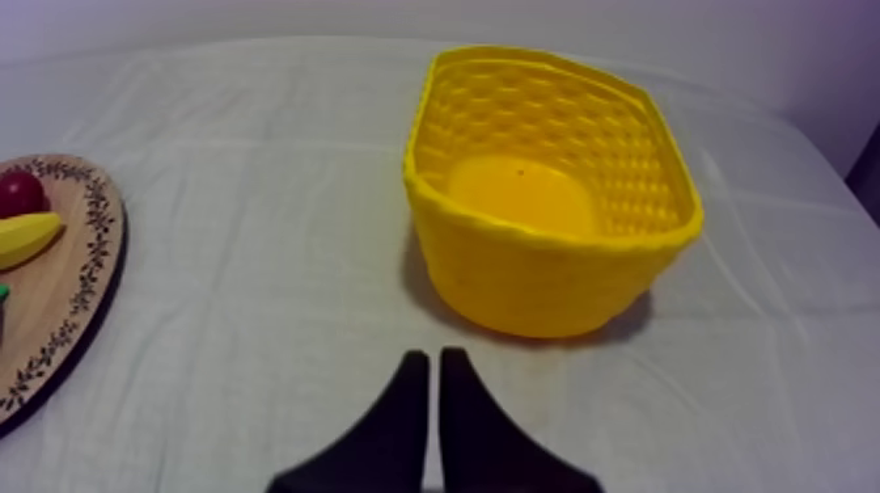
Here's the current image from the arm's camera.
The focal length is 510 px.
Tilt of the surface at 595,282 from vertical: 7 deg
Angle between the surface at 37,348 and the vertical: 80 deg
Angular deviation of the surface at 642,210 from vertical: 12 deg
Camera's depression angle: 46 deg
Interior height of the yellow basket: 10.0 cm
